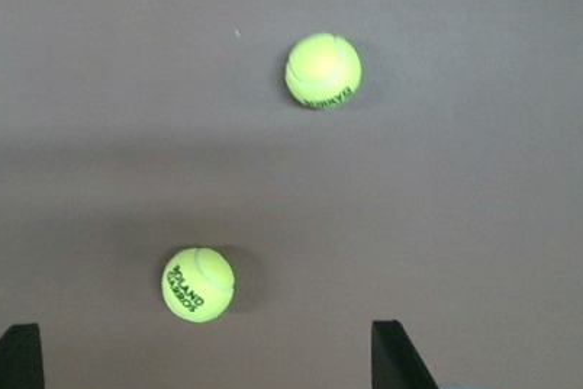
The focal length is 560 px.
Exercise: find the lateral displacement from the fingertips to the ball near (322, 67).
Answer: Right by 8.2 cm
